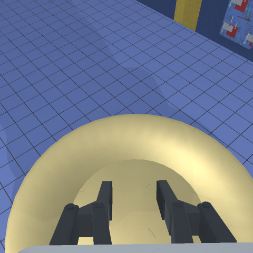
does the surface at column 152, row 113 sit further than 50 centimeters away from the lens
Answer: no
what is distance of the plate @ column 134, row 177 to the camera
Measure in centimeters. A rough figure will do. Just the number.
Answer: 18
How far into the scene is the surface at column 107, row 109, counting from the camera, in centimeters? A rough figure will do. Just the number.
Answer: 23
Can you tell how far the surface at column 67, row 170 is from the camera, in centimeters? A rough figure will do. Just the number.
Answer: 18
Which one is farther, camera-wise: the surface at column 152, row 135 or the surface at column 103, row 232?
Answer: surface at column 152, row 135
